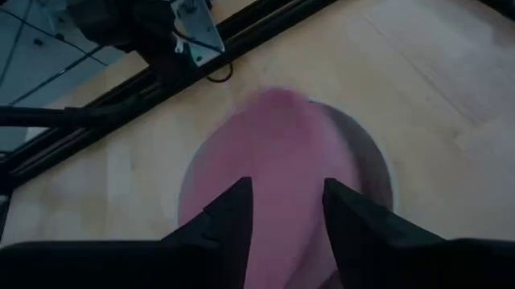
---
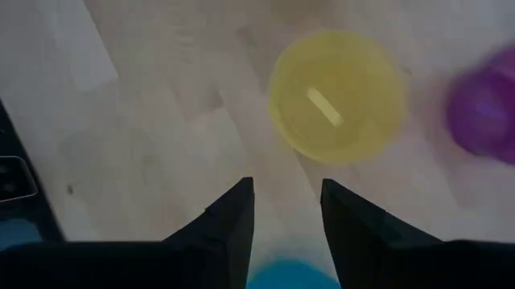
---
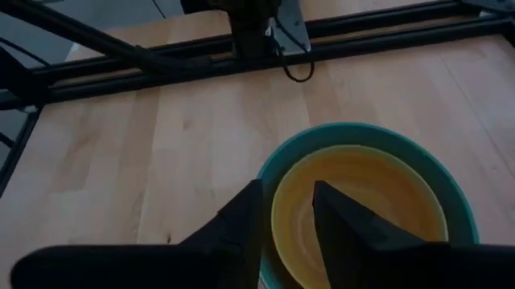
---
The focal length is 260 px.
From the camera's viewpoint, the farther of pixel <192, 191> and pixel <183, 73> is pixel <183, 73>.
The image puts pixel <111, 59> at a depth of 412 mm.
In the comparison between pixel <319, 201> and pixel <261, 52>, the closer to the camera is pixel <319, 201>.
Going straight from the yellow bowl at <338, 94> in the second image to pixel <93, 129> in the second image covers 254 mm.
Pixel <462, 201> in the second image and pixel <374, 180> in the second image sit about 96 mm from each other.
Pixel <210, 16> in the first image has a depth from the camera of 405 mm.
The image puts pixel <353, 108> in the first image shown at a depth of 274 mm.
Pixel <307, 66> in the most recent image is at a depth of 378 mm.
